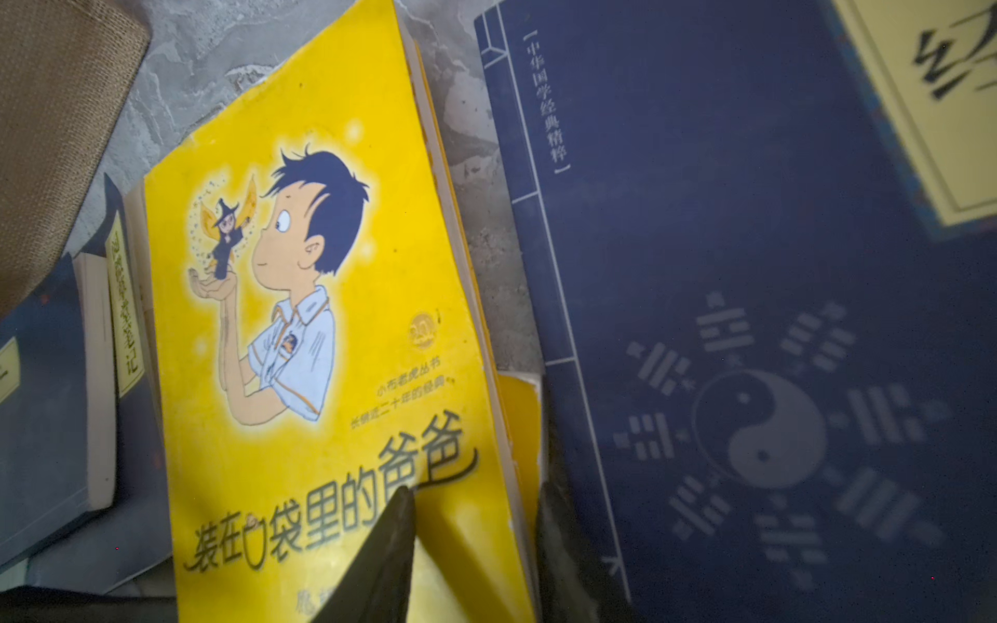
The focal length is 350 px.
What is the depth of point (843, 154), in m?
0.08
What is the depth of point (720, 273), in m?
0.09
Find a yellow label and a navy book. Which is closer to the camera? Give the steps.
Yellow label: at (130, 366), depth ≈ 17.7 cm
Navy book: at (766, 325), depth ≈ 8.2 cm
Depths: 8.2 < 17.7
Closer to the camera: navy book
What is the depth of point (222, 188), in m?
0.14
